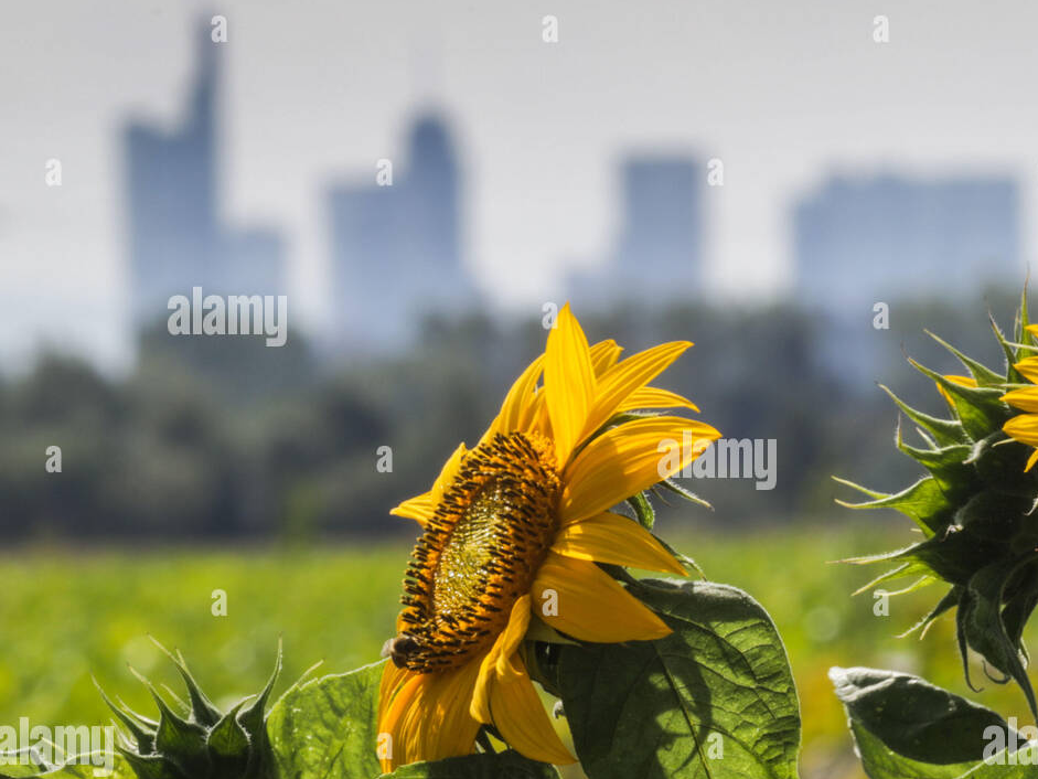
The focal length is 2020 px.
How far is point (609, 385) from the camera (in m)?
0.723
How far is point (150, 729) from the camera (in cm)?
75.9
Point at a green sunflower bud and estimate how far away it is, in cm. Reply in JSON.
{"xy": [983, 518], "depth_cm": 70.8}
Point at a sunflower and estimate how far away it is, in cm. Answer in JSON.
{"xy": [530, 546], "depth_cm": 71.0}
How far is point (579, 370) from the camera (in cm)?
72.0
